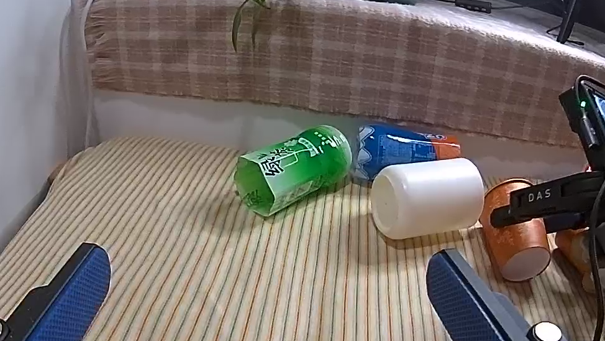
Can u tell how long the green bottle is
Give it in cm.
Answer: 13 cm
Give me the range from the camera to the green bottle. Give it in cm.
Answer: 35 cm
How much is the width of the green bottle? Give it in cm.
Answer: 6 cm
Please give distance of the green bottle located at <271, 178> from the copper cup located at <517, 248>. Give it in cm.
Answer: 24 cm
